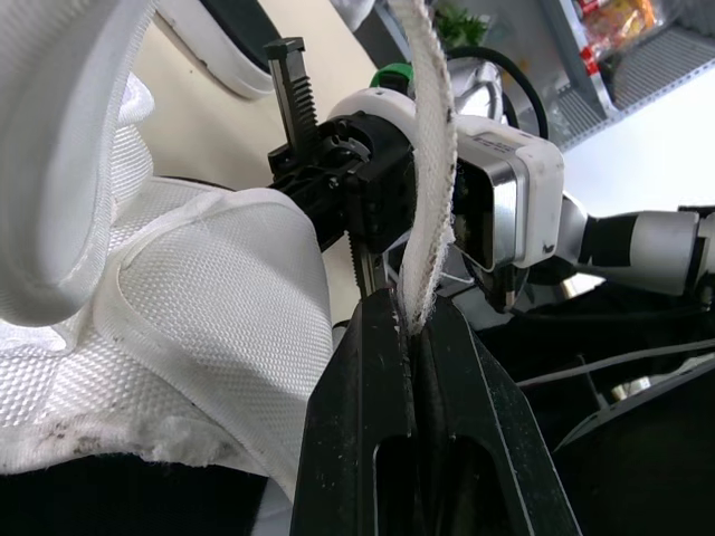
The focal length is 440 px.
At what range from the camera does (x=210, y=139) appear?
0.794ft

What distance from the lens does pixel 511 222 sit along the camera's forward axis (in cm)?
14.3

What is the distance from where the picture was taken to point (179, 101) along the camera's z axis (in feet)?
0.768

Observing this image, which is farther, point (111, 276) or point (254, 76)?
point (254, 76)

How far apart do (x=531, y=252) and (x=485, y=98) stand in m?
0.107

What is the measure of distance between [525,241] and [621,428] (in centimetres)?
21.7

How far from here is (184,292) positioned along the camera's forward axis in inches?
3.82

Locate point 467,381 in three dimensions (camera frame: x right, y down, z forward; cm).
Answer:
(1.6, 1.7, 6.3)

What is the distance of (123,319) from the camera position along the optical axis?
3.27 inches

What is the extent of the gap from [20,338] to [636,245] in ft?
1.187

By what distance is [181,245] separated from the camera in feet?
0.345

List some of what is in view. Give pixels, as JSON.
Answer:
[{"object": "white strap", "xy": [430, 168]}]

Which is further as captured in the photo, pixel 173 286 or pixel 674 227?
pixel 674 227

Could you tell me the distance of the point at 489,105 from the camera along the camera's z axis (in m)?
0.225

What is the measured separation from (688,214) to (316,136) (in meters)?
0.300

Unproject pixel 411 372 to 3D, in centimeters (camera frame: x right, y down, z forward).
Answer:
(0.9, 1.8, 7.4)

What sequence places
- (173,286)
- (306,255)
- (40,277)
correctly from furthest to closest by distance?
(306,255), (173,286), (40,277)

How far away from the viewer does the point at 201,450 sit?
79 millimetres
